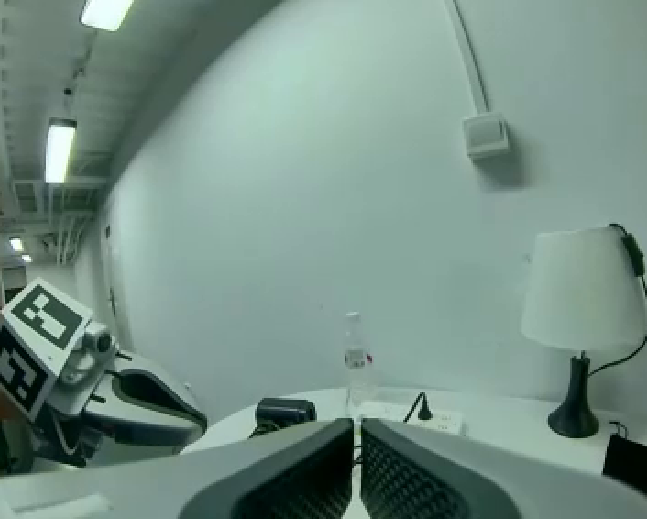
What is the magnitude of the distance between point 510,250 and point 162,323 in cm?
196.6

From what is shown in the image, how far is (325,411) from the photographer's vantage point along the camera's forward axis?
58.4cm

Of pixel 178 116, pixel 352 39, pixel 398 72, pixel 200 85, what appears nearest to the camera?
pixel 398 72

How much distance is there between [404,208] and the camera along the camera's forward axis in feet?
2.081

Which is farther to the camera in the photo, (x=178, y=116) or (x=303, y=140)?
(x=178, y=116)

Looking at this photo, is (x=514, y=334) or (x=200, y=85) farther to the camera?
(x=200, y=85)

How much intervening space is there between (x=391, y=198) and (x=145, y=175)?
6.145 feet

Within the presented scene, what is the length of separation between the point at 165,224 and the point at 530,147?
1.723 m

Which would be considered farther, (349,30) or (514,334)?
(349,30)

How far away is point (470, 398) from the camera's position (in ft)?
1.684

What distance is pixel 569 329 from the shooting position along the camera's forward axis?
10.96 inches

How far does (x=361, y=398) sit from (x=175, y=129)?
1666 mm

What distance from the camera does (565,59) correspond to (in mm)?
380

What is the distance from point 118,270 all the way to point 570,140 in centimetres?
333.4

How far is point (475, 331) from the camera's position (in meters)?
0.534

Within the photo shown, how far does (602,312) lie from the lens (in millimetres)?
250

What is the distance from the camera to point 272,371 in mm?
984

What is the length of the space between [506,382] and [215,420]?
1485 mm

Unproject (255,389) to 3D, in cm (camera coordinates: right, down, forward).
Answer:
(-29.0, 52.9, 106.8)

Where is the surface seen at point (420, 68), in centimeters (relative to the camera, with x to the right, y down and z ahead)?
(22.1, -46.9, 58.6)

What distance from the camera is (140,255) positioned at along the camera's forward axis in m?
1.949

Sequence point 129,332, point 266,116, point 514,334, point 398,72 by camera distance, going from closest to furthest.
point 514,334
point 398,72
point 266,116
point 129,332

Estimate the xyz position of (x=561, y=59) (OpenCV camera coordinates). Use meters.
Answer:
(0.465, -0.429, 0.385)
